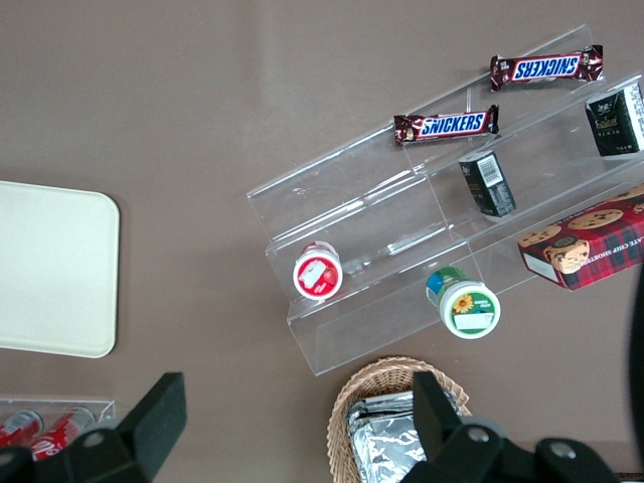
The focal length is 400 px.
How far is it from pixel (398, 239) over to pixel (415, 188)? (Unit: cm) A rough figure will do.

They're about 8 cm apart.

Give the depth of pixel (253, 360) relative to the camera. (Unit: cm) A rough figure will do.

62 cm from the camera.

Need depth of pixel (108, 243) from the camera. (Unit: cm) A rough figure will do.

It's 59 cm away.

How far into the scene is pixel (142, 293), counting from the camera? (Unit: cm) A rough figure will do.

The depth is 61 cm.

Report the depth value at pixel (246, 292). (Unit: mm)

That's 604 mm.

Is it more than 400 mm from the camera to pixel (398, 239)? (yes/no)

Yes

